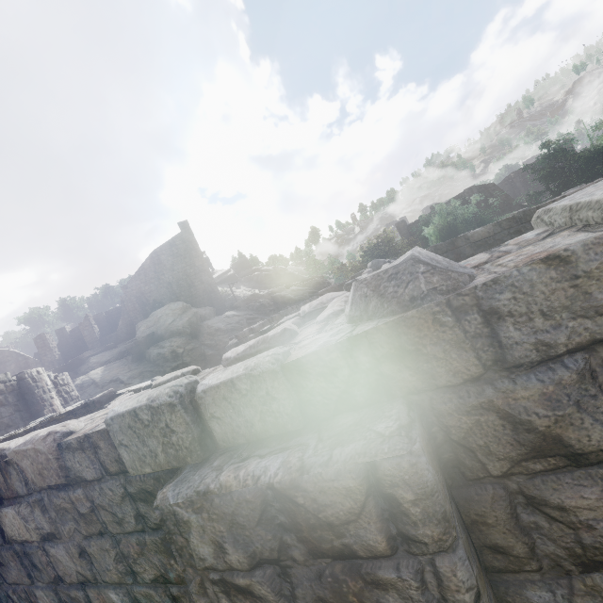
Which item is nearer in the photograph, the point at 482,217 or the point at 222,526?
the point at 222,526

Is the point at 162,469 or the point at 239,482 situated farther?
the point at 162,469

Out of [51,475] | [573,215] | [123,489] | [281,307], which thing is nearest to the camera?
[573,215]

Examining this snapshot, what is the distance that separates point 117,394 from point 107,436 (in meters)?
9.87

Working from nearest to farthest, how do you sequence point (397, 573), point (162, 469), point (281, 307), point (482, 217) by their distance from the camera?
1. point (397, 573)
2. point (162, 469)
3. point (482, 217)
4. point (281, 307)

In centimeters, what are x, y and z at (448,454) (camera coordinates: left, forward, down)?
(-59, 122, 62)

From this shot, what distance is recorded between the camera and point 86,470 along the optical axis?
6.86ft

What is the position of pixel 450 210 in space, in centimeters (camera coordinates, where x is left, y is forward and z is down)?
(-1523, 3075, -927)

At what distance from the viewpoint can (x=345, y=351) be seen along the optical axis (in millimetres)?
1277

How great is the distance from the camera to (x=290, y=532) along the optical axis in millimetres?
1172

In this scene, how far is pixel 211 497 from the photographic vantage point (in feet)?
4.21

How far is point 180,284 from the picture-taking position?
1503 inches

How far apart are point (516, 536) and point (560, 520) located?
173mm

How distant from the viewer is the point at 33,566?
2662mm

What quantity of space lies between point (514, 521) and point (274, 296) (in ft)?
125

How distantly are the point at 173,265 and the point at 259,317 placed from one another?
44.9ft

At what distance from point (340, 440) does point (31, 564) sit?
347cm

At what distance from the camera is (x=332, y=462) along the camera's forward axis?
107cm

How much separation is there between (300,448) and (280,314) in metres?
21.2

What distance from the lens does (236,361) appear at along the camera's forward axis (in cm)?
212

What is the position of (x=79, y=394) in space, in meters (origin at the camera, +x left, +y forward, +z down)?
(19.80, 26.91, 8.28)

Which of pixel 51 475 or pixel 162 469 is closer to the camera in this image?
pixel 162 469

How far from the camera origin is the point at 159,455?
166 cm
